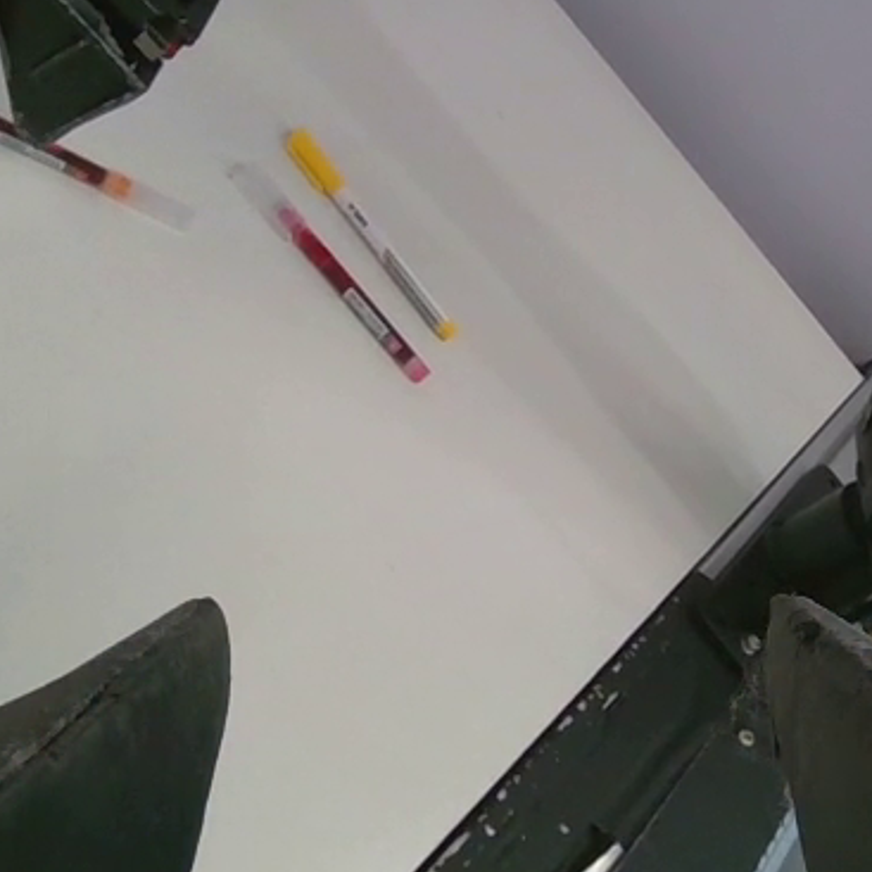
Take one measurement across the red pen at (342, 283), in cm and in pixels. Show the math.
Actual size: about 14.8 cm
Endpoints: (239, 165), (425, 378)
Size in pixels = sqrt((425 - 239)^2 + (378 - 165)^2) = 283 px
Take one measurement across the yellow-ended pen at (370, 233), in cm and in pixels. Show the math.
Actual size: about 14.2 cm
Endpoints: (291, 134), (452, 337)
Size in pixels = sqrt((452 - 291)^2 + (337 - 134)^2) = 259 px
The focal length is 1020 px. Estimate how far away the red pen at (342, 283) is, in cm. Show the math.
Distance = focal length * actual size / size in pixels = 1020 * 14.8 / 283 = 53.3 cm
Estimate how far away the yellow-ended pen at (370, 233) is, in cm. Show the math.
Distance = focal length * actual size / size in pixels = 1020 * 14.2 / 259 = 55.9 cm
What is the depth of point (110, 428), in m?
0.417
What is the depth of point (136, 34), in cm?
35.4
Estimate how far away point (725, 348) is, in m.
0.712
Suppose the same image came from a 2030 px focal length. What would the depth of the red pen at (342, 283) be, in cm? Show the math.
Distance = focal length * actual size / size in pixels = 2030 * 14.8 / 283 = 106.2 cm
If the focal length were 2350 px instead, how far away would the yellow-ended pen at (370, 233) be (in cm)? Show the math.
Distance = focal length * actual size / size in pixels = 2350 * 14.2 / 259 = 128.8 cm
